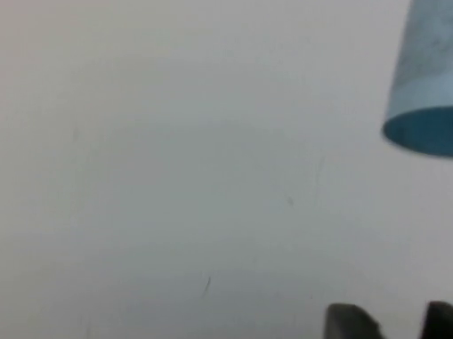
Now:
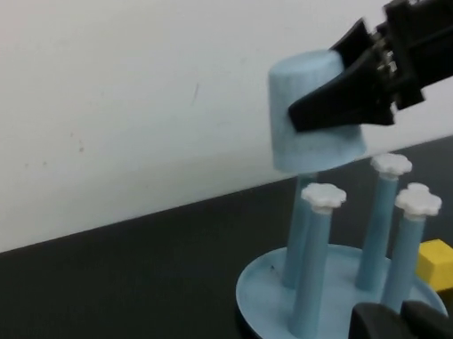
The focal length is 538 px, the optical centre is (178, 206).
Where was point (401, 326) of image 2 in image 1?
on the gripper
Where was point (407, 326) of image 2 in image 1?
on the gripper
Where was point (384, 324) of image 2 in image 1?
on the gripper
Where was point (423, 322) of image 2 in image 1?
on the gripper
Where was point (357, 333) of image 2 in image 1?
on the gripper
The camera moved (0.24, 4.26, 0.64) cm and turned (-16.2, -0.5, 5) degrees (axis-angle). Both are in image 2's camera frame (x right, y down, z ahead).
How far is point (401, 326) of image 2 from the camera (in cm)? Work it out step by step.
In image 1: it moves with the camera, so can't triangulate
Estimated depth ≈ 10.0 cm
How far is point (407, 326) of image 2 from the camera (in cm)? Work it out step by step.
In image 1: it moves with the camera, so can't triangulate
Estimated depth ≈ 10.0 cm
